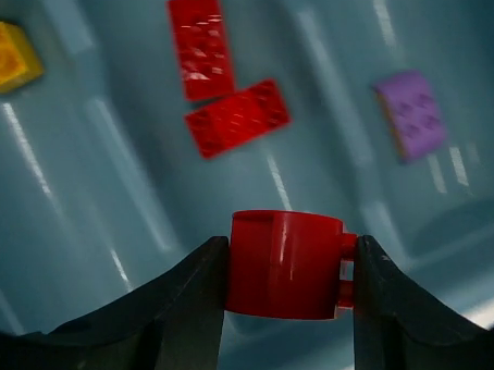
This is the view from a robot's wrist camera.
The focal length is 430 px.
**Rotate the picture 270 degrees clockwise. Does the purple brick at pixel (406, 97) end up above or below the small glossy red plastic brick at pixel (285, 255)?**
above

**If the small glossy red plastic brick at pixel (285, 255) and the purple brick at pixel (406, 97) were both pushed rightward across the camera's view, which of the purple brick at pixel (406, 97) or the small glossy red plastic brick at pixel (285, 255) would be in the lead?**
the purple brick

**In pixel coordinates with the origin at the top-left and y increasing downward, which has the smaller y value: the red lego at pixel (196, 15) or the purple brick at pixel (406, 97)?**
the red lego

